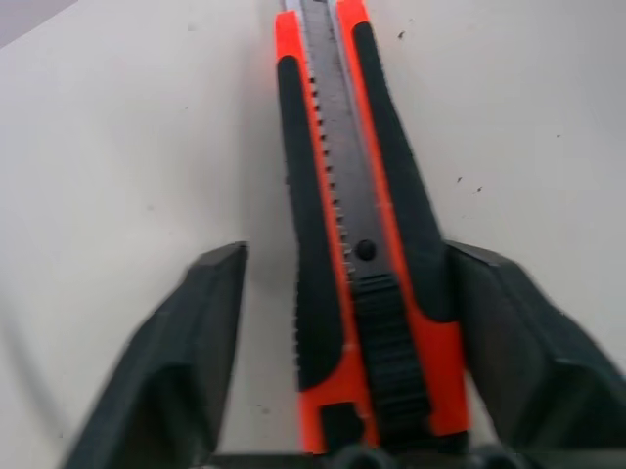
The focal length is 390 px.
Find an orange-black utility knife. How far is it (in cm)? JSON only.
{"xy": [379, 336], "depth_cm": 8.3}
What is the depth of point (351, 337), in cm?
8.3
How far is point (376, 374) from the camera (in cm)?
8.1
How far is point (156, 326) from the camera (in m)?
0.066
